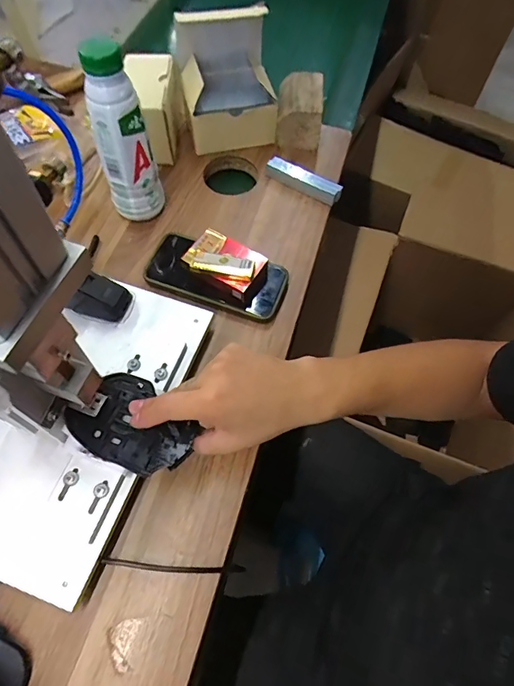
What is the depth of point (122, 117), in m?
0.465
